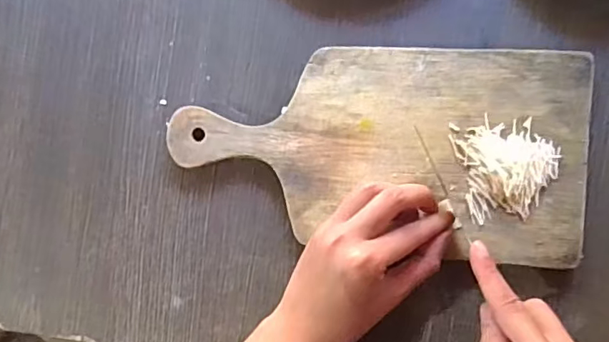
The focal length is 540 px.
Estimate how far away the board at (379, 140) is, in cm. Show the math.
Endpoints: (167, 151), (588, 161)
Physical size ≈ 32.4 cm
Size in pixels = √((588 − 167)² + (161 − 151)²) = 421 px
Depth = focal length × physical size ÷ size in pixels = 540 × 32.4 ÷ 421 = 41.6 cm
